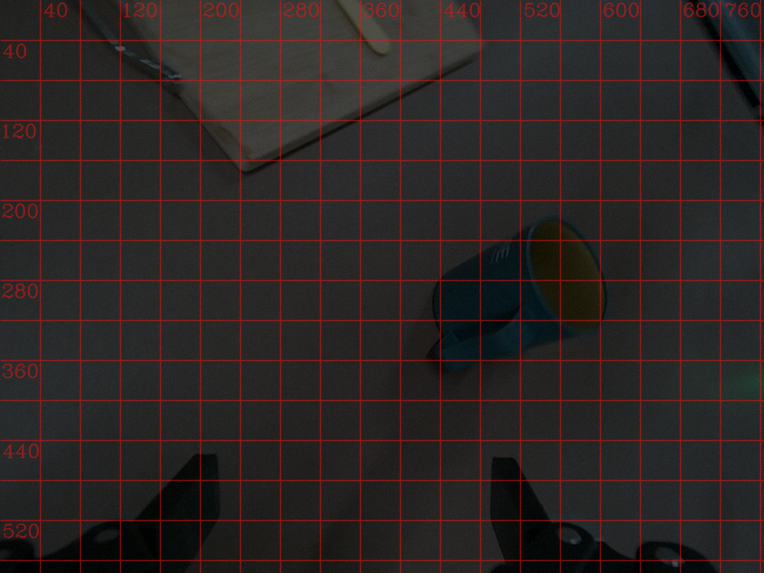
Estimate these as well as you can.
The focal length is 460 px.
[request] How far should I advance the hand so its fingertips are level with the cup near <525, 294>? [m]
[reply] around 0.112m
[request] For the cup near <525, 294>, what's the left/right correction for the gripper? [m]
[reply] right by 0.092m
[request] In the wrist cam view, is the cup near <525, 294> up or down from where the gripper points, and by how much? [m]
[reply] up by 0.051m
